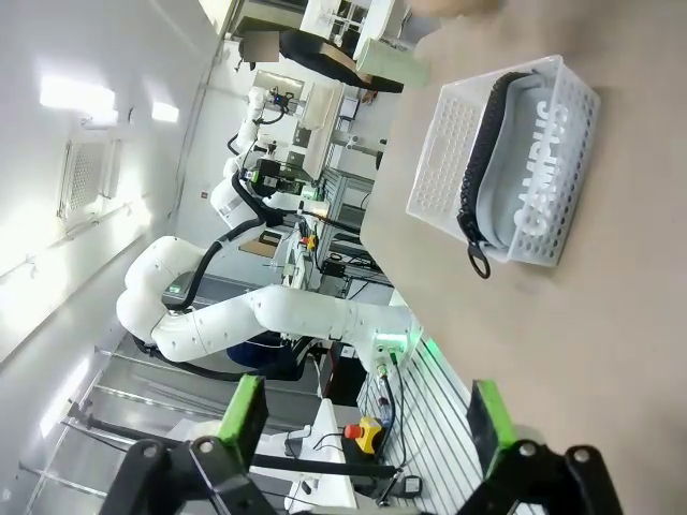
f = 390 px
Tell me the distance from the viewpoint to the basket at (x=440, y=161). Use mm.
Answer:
587 mm
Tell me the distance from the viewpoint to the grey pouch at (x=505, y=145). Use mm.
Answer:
360 mm
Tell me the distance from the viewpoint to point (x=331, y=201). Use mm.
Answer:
2258 mm
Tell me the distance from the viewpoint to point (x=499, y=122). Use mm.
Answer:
358 mm
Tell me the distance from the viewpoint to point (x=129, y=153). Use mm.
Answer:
3043 mm
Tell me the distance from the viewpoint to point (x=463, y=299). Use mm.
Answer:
529 mm
